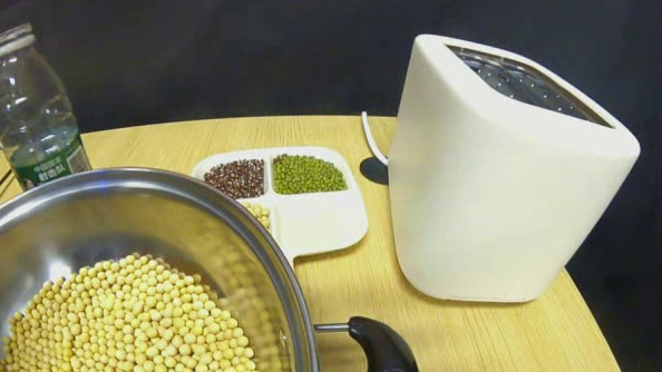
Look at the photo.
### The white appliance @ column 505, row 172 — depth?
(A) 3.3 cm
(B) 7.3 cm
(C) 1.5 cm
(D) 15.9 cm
D

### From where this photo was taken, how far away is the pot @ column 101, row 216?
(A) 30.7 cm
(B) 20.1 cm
B

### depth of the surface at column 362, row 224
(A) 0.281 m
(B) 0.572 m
A

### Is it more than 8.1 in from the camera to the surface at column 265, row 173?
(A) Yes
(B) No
A

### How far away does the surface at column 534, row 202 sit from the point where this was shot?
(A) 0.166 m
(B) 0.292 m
A

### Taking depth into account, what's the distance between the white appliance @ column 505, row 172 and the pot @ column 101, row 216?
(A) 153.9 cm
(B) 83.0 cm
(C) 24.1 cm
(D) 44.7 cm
C

